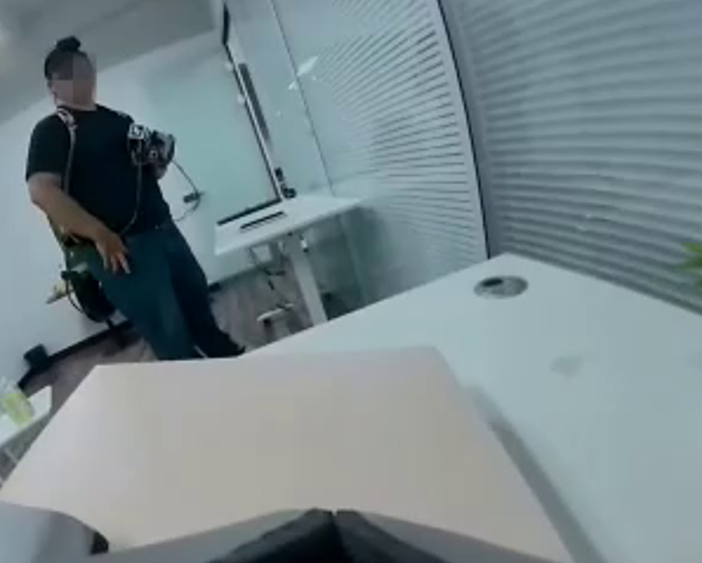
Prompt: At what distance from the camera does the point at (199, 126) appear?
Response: 3.14 m

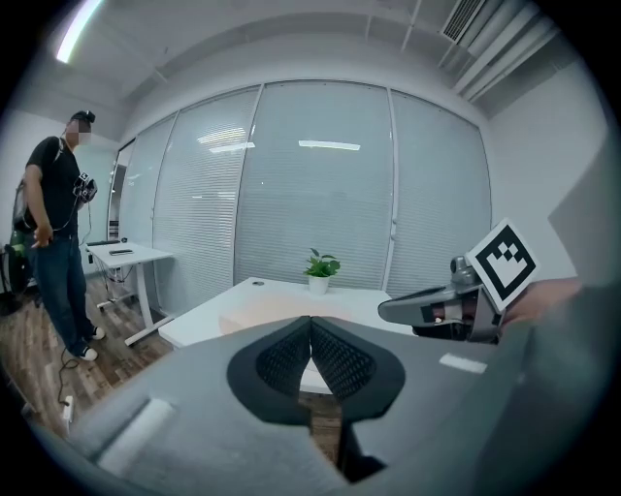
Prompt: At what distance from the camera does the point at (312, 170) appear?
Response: 0.93 m

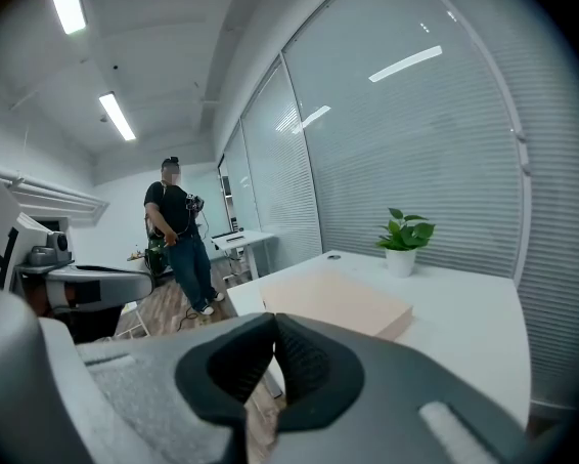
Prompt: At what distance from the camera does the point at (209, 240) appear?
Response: 3.34 m

